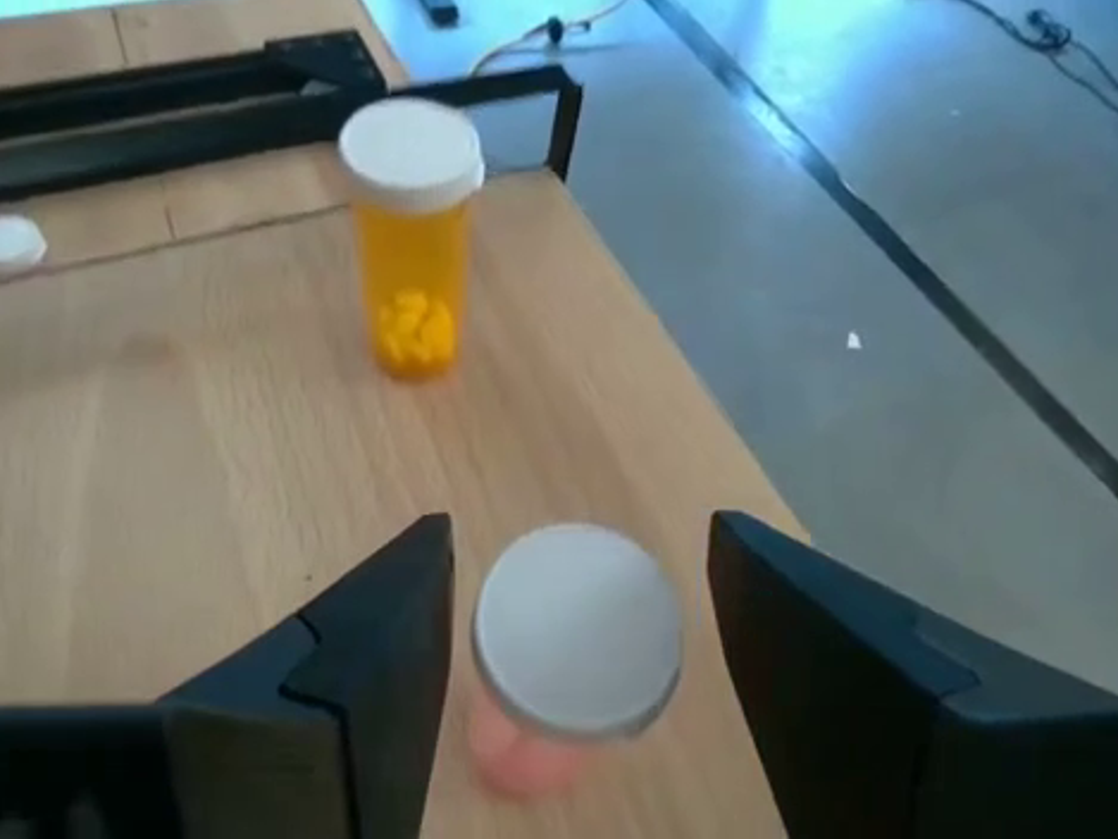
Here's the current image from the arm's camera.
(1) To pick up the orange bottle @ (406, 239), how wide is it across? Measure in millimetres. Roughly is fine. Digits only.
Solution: 24
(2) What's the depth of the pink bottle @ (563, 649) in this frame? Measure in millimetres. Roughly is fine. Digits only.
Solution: 92
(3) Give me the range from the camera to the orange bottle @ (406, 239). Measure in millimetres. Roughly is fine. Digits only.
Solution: 151
